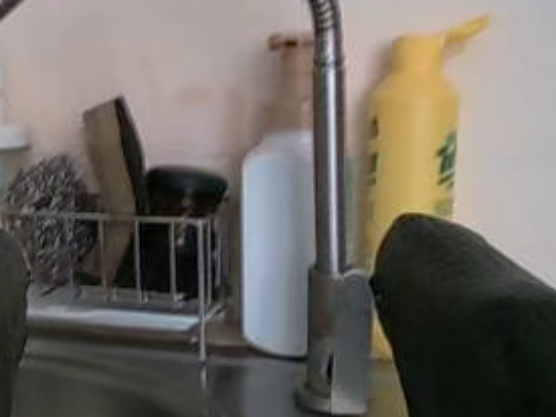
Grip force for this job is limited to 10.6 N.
Q1. Where along the depth axis is the white pump bottle at <282, 233>, counting from the camera? Report lengths in centimeters.
A1. Approx. 48.1 cm.

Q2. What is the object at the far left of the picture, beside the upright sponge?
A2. It is a curly metal scouring pad.

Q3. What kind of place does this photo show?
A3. A kitchen sink area

Q4. Along the camera's viewing axis, how much farther is the spot at pixel <59, 114> than the spot at pixel <431, 371>? Report lengths in centimeters.
A4. Approx. 46.5 cm.

Q5. How far does the camera sit from the spot at pixel <136, 375>? Report lengths in centimeters.
A5. Approx. 46.7 cm.

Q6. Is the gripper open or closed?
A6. Open

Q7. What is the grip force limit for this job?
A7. The grip force limit is 10.6 N.

